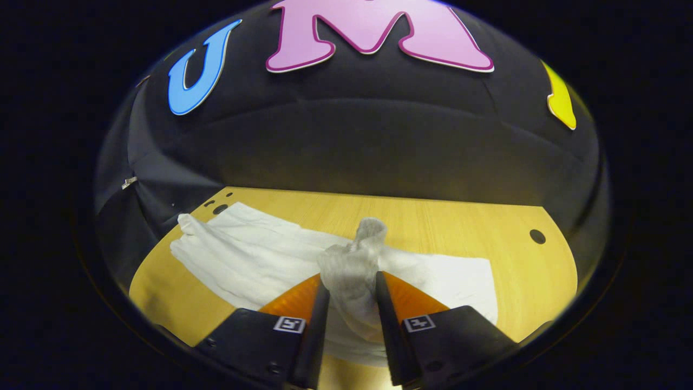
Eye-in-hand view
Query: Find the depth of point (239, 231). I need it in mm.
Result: roughly 345 mm
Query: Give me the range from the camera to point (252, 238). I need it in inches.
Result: roughly 12.7 in
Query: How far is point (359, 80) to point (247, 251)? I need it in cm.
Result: roughly 39.5 cm
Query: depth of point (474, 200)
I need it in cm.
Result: roughly 34.5 cm
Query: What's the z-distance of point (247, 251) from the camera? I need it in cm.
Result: roughly 28.5 cm
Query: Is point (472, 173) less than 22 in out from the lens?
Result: yes
